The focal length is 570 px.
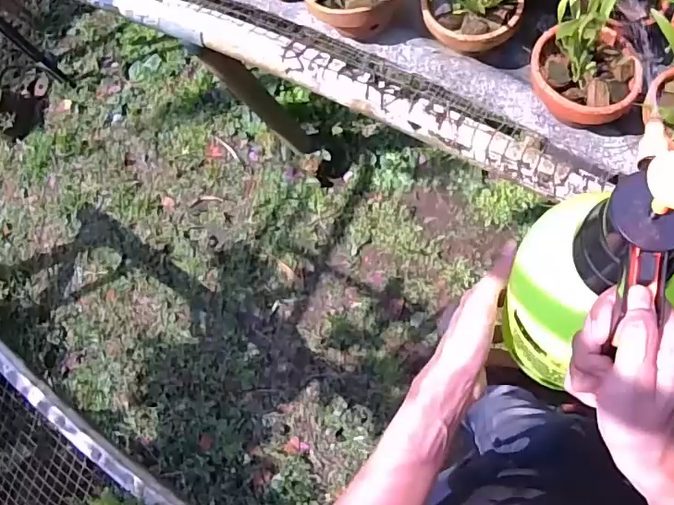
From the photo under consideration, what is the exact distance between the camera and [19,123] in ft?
5.70

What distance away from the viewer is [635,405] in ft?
0.86

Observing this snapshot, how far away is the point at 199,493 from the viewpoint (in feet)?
4.56

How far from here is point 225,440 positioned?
143.1cm

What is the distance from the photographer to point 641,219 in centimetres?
27.8

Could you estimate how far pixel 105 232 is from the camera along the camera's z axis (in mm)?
1653

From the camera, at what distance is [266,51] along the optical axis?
843 mm

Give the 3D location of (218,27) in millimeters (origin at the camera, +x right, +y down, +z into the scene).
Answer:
(-205, -358, 865)

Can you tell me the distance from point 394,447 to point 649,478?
0.21 m

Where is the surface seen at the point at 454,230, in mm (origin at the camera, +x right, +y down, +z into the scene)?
(309, -57, 1485)

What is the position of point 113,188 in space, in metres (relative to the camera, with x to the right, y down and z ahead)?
(-0.699, -0.187, 1.665)

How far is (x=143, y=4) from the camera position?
930 mm

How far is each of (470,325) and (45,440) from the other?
88.0cm

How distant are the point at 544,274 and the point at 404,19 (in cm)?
52.7

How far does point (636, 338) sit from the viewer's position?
26.0 cm
